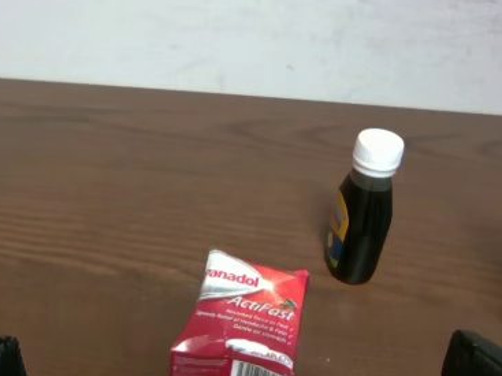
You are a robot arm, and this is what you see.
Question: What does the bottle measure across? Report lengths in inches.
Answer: Roughly 1.4 in

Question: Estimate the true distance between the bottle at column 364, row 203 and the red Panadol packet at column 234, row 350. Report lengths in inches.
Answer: Roughly 4.9 in

